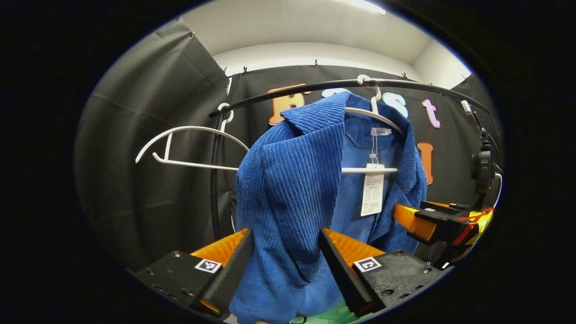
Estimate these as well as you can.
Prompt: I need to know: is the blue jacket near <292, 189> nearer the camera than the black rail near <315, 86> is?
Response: yes

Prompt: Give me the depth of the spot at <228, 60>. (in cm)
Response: 95.0 cm

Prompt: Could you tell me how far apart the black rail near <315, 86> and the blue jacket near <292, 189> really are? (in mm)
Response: 224 mm

